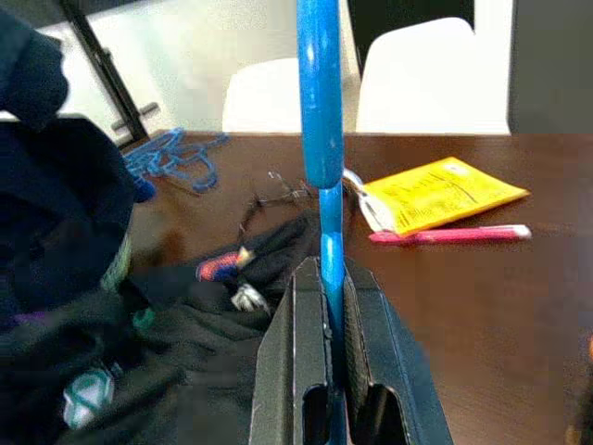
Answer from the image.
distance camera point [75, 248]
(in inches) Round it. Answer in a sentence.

Seen from the camera, point [75, 248] lies at a depth of 12 inches.

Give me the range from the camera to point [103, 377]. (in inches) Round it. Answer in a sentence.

In camera coordinates, point [103, 377] has a depth of 8 inches.

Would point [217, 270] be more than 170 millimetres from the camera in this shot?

Yes.

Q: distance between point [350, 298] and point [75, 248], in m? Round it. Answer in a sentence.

Measured in 3D, the distance from point [350, 298] to point [75, 248] is 0.28 metres.

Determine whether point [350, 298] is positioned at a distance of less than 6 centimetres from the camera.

No.

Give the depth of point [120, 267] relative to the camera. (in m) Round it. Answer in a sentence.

Along the camera's viewing axis, point [120, 267] is 0.32 metres out.

